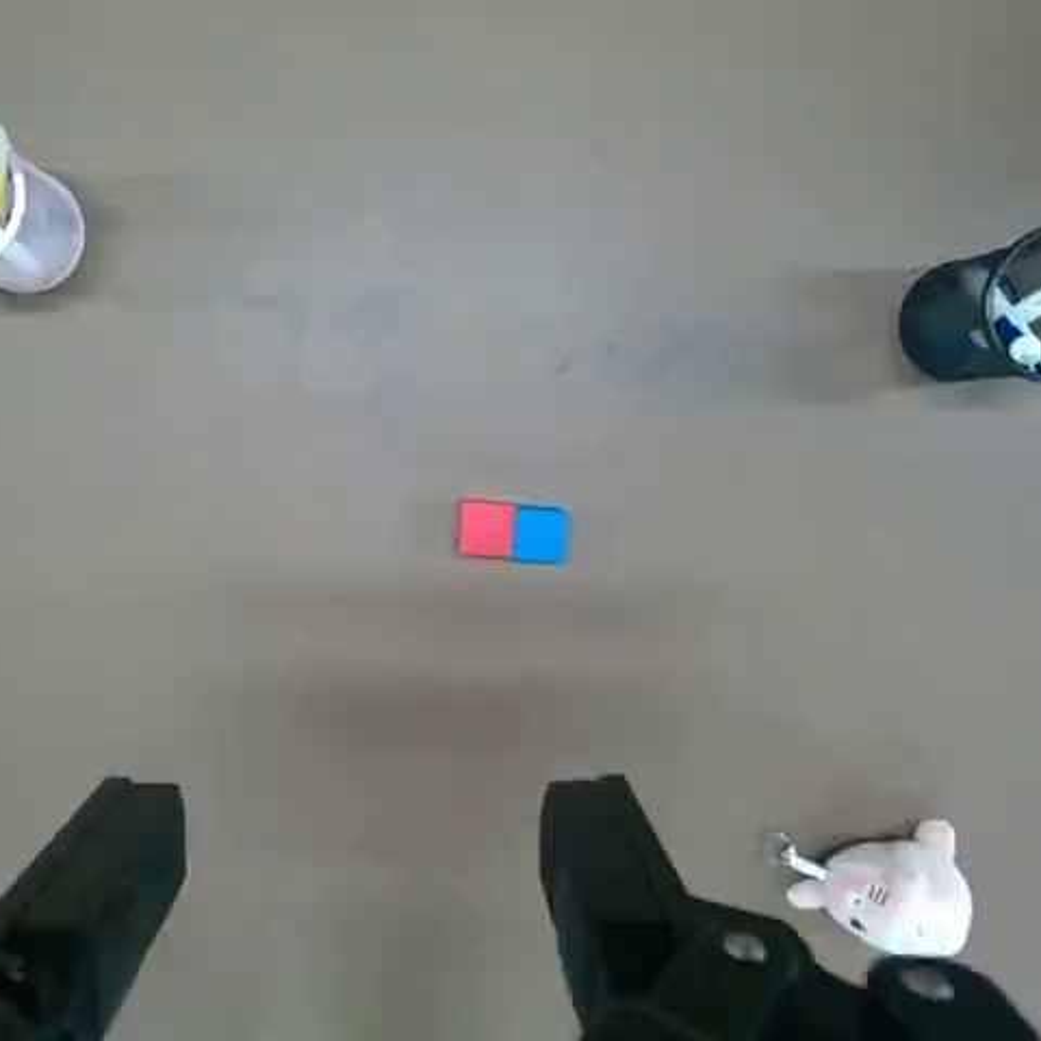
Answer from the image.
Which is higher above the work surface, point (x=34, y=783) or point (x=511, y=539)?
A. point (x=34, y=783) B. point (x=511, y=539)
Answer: B
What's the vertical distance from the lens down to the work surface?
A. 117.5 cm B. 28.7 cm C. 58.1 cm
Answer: C
